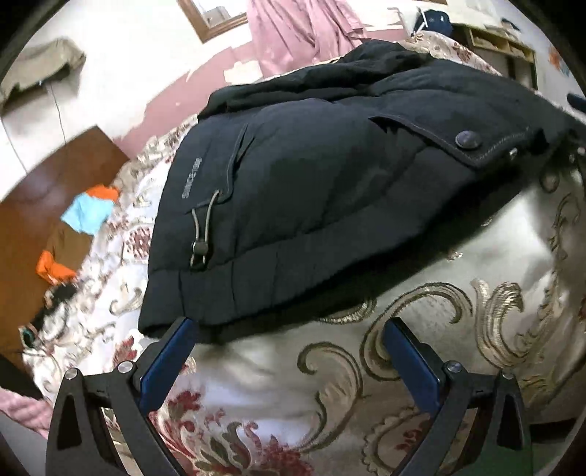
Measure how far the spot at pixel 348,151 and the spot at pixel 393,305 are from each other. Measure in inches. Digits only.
3.9

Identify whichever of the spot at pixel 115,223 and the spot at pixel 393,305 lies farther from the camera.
spot at pixel 115,223

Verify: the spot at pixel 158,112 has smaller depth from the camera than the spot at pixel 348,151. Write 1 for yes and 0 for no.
0

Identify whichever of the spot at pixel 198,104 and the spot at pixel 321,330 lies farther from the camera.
spot at pixel 198,104

